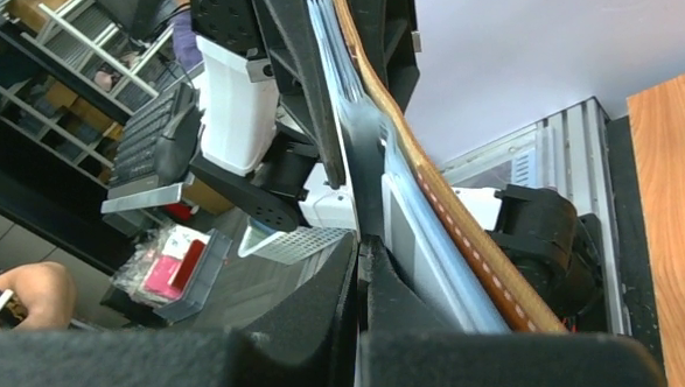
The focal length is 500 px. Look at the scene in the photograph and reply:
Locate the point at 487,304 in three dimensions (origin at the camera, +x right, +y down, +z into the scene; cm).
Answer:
(2.6, 2.0, 8.7)

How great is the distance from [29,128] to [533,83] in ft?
14.57

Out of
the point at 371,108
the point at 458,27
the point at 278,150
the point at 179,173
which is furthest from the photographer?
the point at 458,27

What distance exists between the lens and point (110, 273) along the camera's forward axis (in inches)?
157.71

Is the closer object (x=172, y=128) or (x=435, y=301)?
(x=435, y=301)

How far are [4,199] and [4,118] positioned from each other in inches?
28.97

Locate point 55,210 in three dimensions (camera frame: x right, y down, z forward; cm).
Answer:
(-212.7, 12.2, 391.4)

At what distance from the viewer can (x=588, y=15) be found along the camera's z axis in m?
0.59

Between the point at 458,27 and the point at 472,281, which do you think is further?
the point at 458,27

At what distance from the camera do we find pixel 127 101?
14.182 feet

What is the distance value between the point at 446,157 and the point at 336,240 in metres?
0.26

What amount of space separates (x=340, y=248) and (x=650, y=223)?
0.49 meters

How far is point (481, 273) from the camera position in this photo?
0.293 ft

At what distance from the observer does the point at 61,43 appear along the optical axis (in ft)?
13.33

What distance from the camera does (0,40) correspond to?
13.248 feet

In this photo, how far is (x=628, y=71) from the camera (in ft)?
2.06

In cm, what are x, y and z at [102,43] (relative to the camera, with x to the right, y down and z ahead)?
(-190.6, -120.1, 412.5)

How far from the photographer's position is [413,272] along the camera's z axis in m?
0.11

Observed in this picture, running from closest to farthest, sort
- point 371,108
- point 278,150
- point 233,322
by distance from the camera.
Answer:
point 371,108
point 278,150
point 233,322

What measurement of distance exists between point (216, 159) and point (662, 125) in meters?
0.50

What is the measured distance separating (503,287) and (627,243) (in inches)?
20.20

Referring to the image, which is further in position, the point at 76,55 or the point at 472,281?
the point at 76,55

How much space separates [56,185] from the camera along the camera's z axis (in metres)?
4.18
